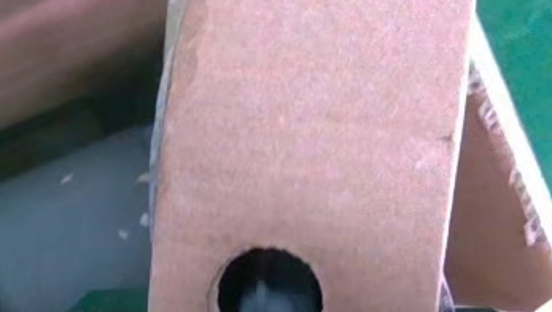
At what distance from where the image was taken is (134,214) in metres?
0.563

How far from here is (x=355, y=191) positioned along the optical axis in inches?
4.58

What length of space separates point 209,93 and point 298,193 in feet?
0.073

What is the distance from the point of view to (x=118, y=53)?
0.510 meters

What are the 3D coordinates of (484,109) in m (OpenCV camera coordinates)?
(0.108, -0.023, 0.378)

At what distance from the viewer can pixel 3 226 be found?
53.4 centimetres

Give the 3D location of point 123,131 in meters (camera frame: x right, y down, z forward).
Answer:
(-0.127, -0.019, 0.572)

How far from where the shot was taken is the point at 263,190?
0.116 metres

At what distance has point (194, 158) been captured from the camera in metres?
0.117

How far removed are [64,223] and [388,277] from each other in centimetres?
47.2

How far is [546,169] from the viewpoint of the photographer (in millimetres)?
646

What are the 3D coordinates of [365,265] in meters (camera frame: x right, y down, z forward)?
(0.015, 0.018, 0.116)

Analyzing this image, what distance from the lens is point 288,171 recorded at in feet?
0.382

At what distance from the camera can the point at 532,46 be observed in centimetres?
64.9
